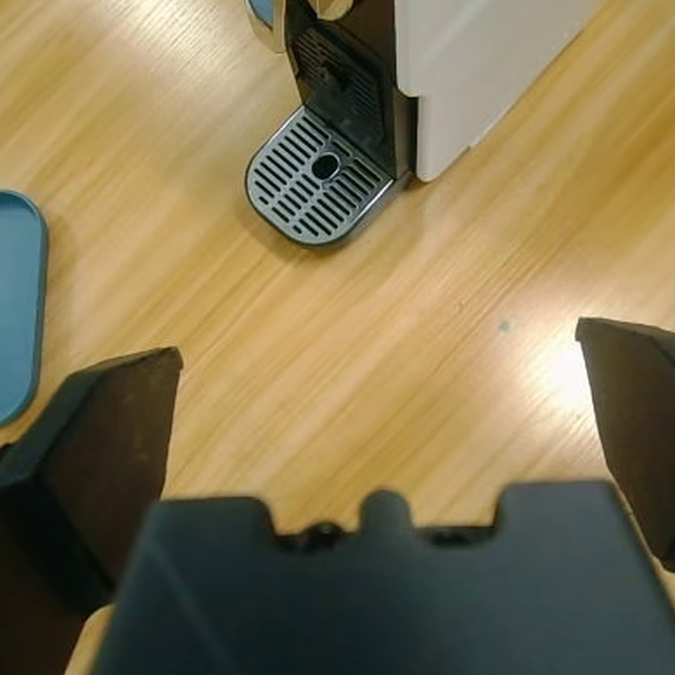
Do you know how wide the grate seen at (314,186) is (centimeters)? 8.4
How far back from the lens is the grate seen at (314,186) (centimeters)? 34.0
